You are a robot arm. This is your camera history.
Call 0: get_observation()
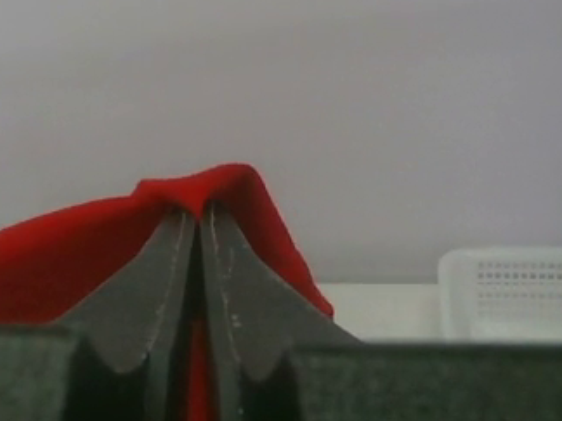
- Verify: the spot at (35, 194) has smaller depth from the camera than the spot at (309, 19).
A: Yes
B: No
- B
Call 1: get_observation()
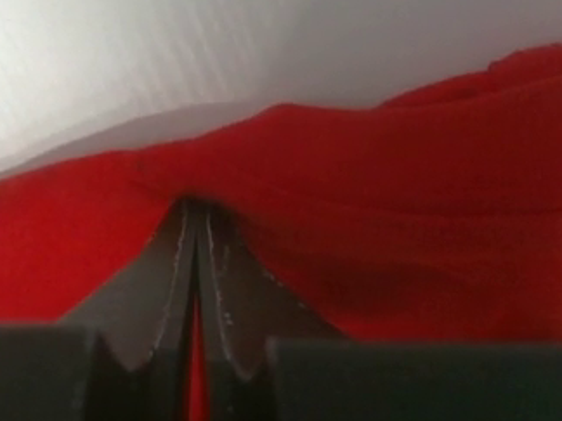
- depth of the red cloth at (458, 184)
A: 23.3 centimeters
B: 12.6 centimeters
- B
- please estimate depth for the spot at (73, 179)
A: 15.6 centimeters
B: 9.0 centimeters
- A
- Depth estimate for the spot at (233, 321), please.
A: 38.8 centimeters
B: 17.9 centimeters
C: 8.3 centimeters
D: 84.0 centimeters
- C
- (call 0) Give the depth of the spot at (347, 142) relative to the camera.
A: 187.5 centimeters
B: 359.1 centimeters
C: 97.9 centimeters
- C
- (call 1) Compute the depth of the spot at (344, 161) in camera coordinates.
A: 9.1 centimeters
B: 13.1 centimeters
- B
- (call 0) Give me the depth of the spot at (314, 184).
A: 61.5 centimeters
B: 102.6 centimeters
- B
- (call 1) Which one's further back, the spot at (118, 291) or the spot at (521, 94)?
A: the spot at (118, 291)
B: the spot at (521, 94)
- B
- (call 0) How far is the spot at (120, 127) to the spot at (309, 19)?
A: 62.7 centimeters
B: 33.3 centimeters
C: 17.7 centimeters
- B
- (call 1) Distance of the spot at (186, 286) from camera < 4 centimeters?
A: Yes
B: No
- B
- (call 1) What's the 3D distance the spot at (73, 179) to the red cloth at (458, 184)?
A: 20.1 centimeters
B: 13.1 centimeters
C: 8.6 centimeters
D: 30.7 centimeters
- C
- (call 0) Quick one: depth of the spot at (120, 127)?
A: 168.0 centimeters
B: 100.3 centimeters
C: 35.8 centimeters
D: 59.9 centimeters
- B
